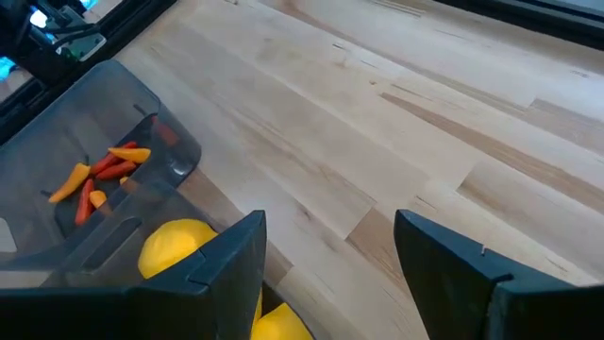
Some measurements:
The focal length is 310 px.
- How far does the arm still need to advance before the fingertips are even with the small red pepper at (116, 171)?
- 232 millimetres
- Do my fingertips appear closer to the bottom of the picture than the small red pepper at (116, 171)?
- yes
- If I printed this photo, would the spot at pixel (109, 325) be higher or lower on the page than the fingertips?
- lower
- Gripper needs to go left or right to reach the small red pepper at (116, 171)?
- left
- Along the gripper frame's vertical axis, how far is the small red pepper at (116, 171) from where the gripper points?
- down 68 millimetres
